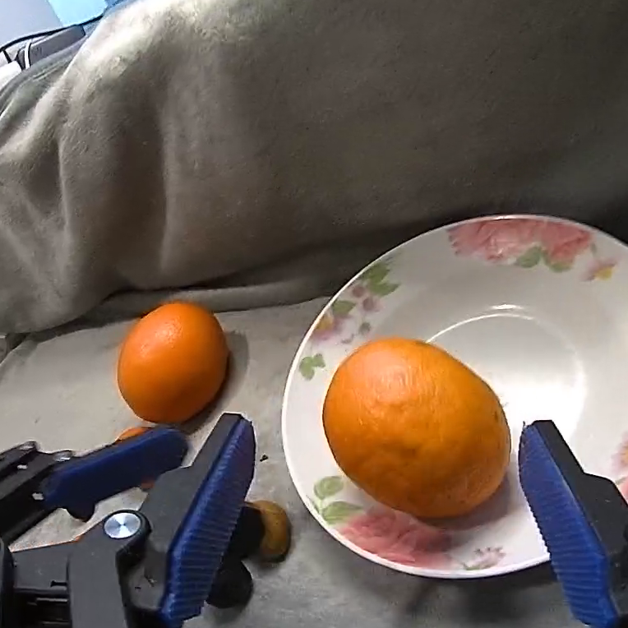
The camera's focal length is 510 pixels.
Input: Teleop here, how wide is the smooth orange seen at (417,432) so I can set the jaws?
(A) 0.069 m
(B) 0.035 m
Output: A
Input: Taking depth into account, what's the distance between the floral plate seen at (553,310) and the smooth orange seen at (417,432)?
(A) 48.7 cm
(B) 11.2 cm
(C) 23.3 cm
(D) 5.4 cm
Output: B
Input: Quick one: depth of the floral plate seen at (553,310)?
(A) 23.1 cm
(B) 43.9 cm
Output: A
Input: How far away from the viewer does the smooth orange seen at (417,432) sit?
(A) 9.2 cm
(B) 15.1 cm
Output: B
